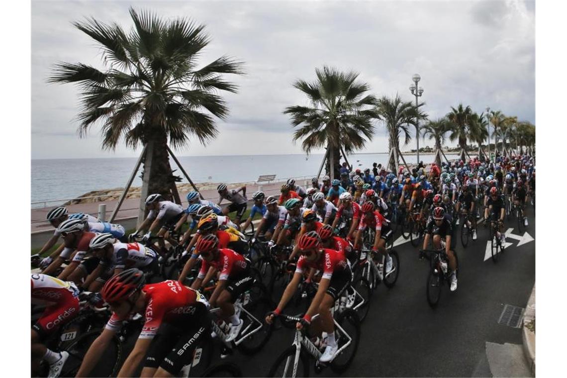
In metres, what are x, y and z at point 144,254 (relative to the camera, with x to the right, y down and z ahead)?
(-2.12, 1.00, 4.98)

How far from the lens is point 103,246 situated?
438cm

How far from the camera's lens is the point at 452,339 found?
4.57 meters

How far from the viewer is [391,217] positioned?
11242 millimetres

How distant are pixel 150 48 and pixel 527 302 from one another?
10302 millimetres

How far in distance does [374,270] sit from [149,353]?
419 centimetres

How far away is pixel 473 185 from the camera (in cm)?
1203

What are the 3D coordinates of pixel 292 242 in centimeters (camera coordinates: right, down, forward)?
(20, 122, 742)

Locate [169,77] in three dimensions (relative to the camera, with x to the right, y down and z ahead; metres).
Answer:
(-3.32, -3.25, 9.57)

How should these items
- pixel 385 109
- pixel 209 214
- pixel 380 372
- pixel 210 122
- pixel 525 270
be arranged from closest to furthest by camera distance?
pixel 380 372
pixel 209 214
pixel 525 270
pixel 210 122
pixel 385 109

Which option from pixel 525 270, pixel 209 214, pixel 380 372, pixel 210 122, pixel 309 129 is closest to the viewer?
pixel 380 372

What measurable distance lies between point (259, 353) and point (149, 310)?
1.95 meters

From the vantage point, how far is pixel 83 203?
21.3 m

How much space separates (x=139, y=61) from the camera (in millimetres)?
9133

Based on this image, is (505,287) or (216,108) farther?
(216,108)

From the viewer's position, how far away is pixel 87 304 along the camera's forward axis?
3.94 m

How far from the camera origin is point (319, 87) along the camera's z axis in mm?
16391

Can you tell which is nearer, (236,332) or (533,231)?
(236,332)

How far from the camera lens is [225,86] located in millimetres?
10305

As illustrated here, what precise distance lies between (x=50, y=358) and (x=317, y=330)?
2783 millimetres

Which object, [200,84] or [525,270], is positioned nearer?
[525,270]

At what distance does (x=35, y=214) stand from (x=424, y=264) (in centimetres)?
1425

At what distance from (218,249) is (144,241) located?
3.06 meters
